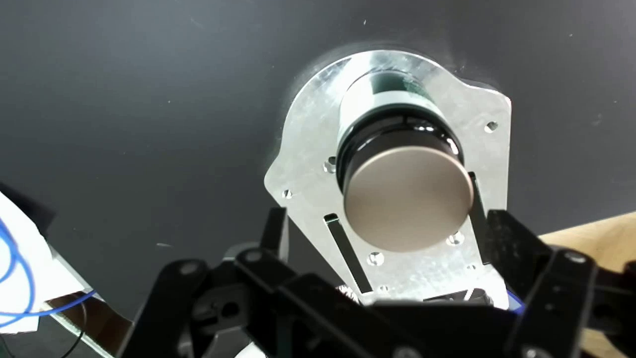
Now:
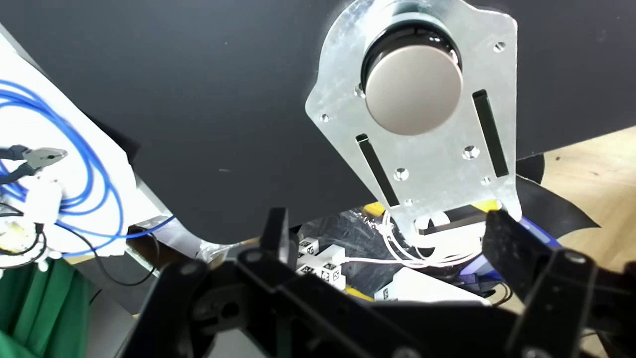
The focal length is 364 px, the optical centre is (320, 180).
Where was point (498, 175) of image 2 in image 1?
[484, 262]
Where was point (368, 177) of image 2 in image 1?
[338, 261]
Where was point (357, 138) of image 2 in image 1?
[326, 218]
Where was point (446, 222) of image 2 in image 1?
hidden
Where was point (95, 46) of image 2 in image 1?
[0, 94]
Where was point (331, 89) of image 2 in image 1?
[296, 162]
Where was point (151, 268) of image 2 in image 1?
[78, 333]
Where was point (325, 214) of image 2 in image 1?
hidden
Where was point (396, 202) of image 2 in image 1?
[369, 288]
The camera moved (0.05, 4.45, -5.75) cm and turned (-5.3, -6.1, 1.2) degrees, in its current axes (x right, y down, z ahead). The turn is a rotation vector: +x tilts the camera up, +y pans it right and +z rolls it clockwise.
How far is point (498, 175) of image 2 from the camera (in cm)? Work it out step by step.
In image 1: (484, 262)
Lens distortion: small
Corrected for the turn = (484, 262) rotated by (5.3, 6.1, -1.2) degrees = (531, 227)
Disparity in y = 227 - 175 = 52 px
Pixels from centre = 227 - 180 = 47 px
Depth = (focal length × move down - pixels from centre × move ahead) / disparity = (364 × 4.45 - 47 × (-5.75)) / 52 = (1619.8 - (-270.25)) / 52 = 1890.05 / 52 = 36.3 cm
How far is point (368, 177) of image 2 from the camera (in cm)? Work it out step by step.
In image 1: (338, 261)
Lens distortion: small
Corrected for the turn = (338, 261) rotated by (5.3, 6.1, -1.2) degrees = (378, 226)
Disparity in y = 226 - 177 = 49 px
Pixels from centre = 226 - 180 = 46 px
Depth = (focal length × move down - pixels from centre × move ahead) / disparity = (364 × 4.45 - 46 × (-5.75)) / 49 = (1619.8 - (-264.5)) / 49 = 1884.3 / 49 = 38.5 cm
